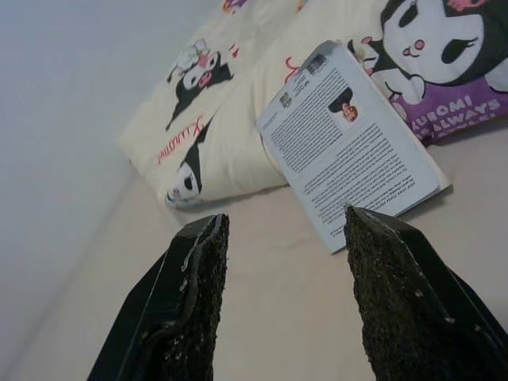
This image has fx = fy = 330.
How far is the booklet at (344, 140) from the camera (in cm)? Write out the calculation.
True span ≈ 13.9 cm
Opposite edges: (287, 179), (393, 109)
Span in pixels = sqrt((393 - 287)^2 + (179 - 109)^2) = 127 px
Depth = focal length * true span / span in pixels = 330 * 13.9 / 127 = 36.1 cm
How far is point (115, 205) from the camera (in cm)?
84.2
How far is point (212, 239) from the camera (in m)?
0.085
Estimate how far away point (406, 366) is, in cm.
6.8
